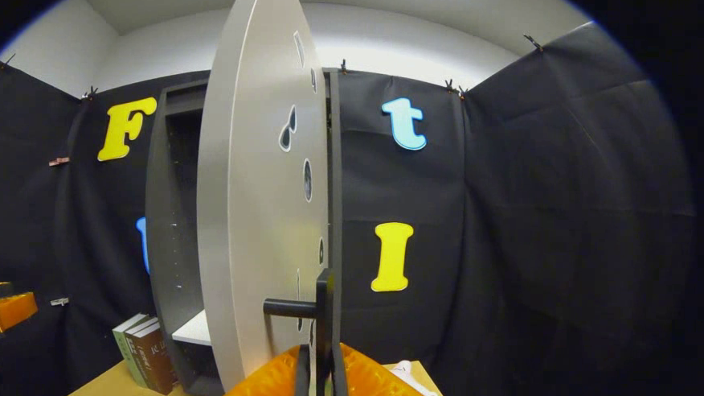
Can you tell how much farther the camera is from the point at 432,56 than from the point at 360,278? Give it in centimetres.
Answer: Around 21.7 cm deeper.
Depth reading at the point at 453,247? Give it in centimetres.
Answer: Maybe 110.7 cm.
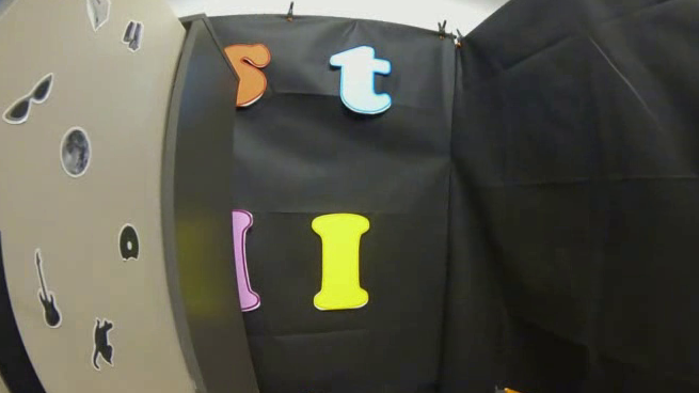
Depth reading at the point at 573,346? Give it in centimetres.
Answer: Maybe 50.6 cm.
